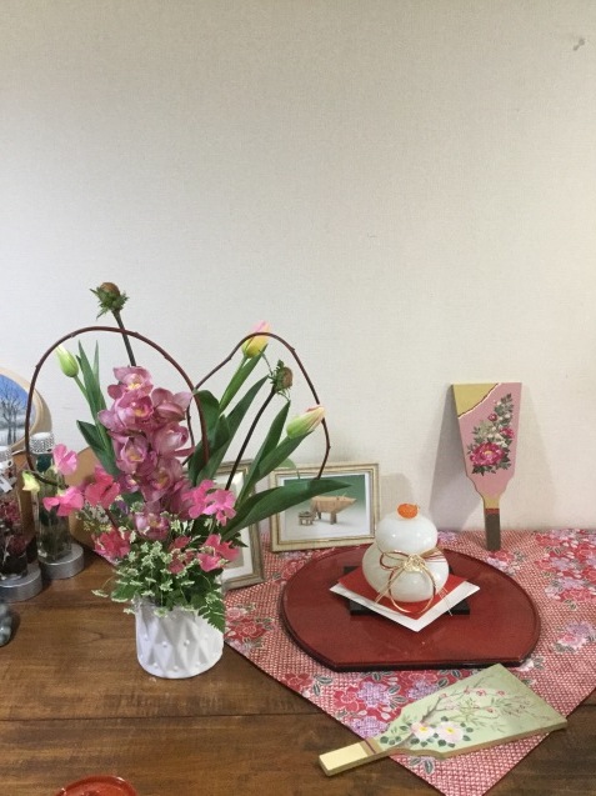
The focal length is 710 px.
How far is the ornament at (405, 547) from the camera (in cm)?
98.4
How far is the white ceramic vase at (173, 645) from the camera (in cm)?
91.0
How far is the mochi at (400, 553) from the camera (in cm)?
98.4
